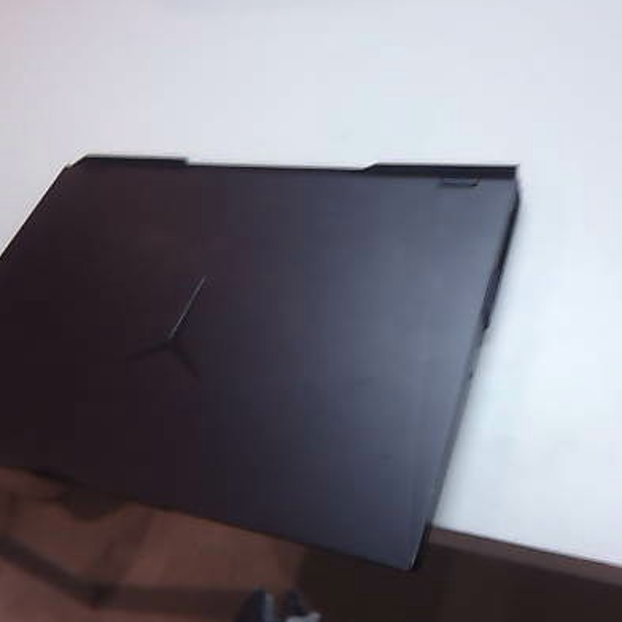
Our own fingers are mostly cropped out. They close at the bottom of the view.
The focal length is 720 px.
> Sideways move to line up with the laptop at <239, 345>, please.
Left 5.6 cm.
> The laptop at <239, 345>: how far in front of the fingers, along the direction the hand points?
~29.0 cm.
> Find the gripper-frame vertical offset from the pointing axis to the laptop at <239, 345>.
Down 15.9 cm.
